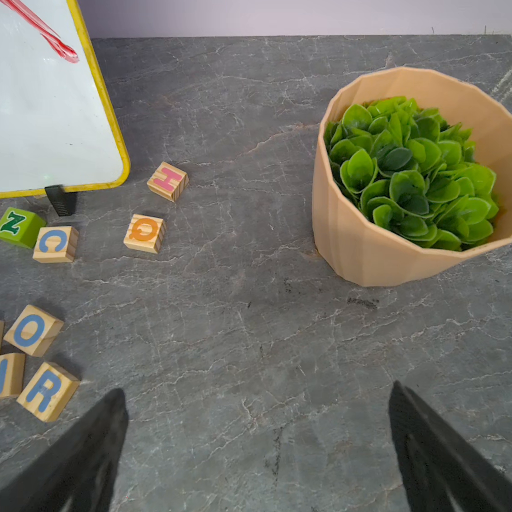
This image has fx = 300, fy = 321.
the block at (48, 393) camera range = 0.234 meters
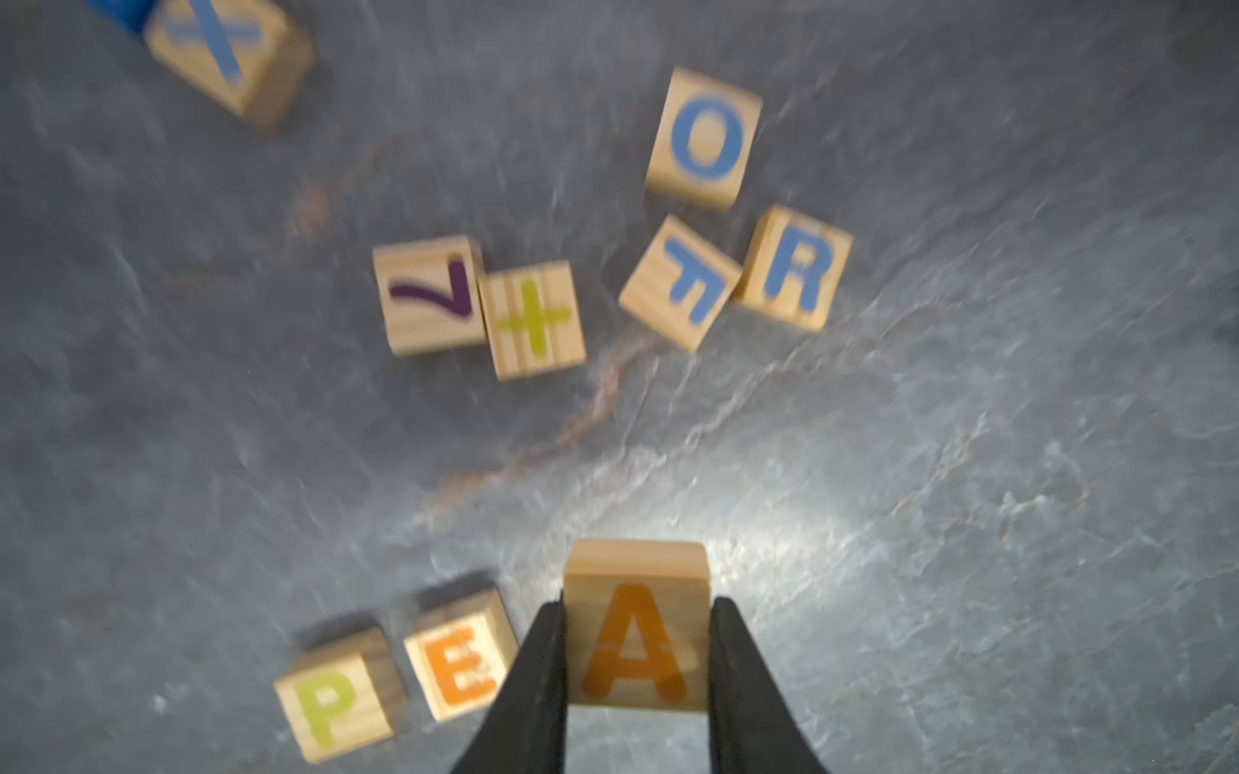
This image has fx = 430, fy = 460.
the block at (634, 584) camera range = 0.082 meters
